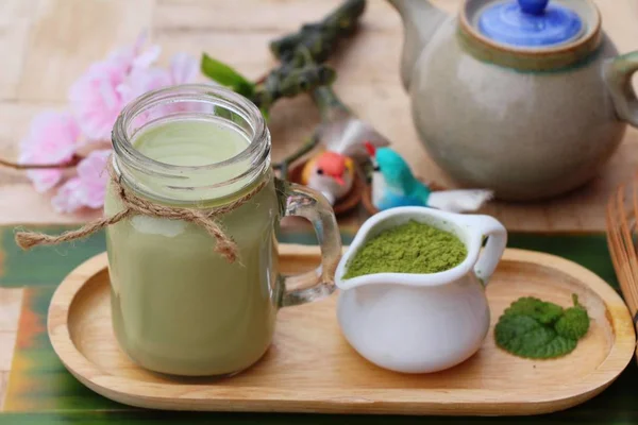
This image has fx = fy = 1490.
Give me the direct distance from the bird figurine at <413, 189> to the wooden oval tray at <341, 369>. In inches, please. The distance is about 5.1 inches.
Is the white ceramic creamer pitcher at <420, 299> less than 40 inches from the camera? Yes.
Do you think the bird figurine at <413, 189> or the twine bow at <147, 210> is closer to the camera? The twine bow sits closer.
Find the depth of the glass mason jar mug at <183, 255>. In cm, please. Roughly 66.7 centimetres from the viewpoint.
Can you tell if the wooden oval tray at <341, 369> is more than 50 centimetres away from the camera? Yes.
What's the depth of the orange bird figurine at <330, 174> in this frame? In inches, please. Approximately 32.7 inches.
